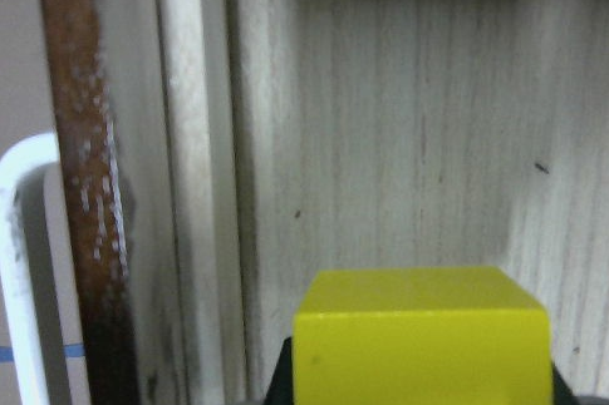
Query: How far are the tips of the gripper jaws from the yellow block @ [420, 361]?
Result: 4.7 cm
